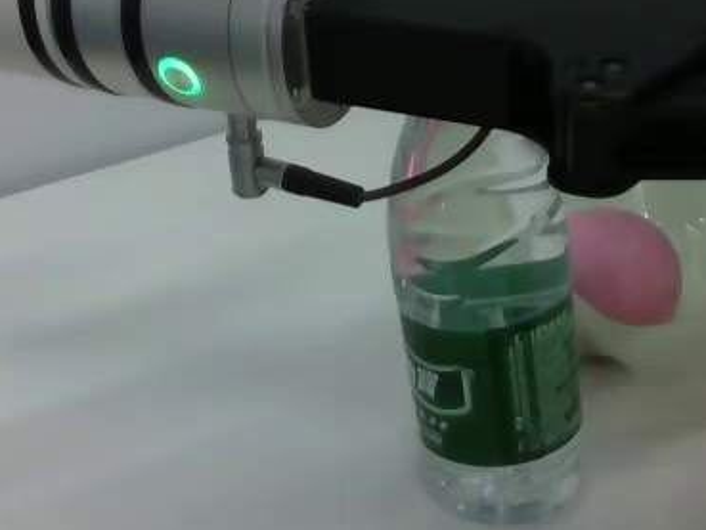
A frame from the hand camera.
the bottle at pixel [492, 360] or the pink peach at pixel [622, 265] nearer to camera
bottle

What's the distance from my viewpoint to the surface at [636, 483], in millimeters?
421

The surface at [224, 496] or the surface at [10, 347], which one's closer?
surface at [224, 496]

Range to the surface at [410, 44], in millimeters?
296

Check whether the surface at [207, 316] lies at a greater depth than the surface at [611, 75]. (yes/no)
yes

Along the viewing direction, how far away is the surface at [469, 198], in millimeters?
360

